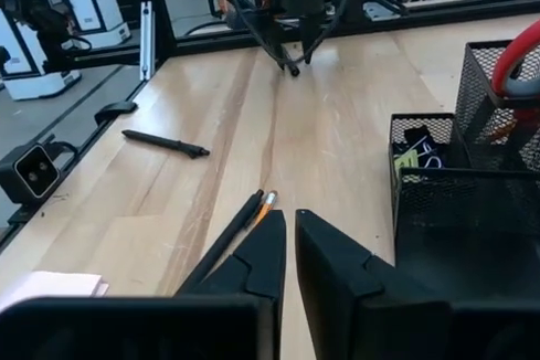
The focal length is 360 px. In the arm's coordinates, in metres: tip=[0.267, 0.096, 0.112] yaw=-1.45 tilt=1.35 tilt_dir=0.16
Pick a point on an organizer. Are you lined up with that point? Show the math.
Organizer: at (499, 237)
Where the gripper would land if lowered straight down: below the image
Error right in the image ≈ 0.138 m
Error up in the image ≈ 0.092 m
Image right, in the arm's axes = (cos(yaw), sin(yaw)) = (cos(-1.45), sin(-1.45)) = (0.121, -0.993)
Image up, in the arm's axes = (-sin(yaw), cos(yaw)) = (0.993, 0.121)
Move = error right · image right + error up · image up = 0.138 · (0.121, -0.993) + 0.092 · (0.993, 0.121) = (0.108, -0.126) m
Goal = tip + move = (0.267, 0.096) + (0.108, -0.126) = (0.375, -0.030) m
Distance to move = √(0.108² + (-0.126)²) = 0.166 m
Lined up (within 0.02 m)? 0.166 ≥ 0.02, so no
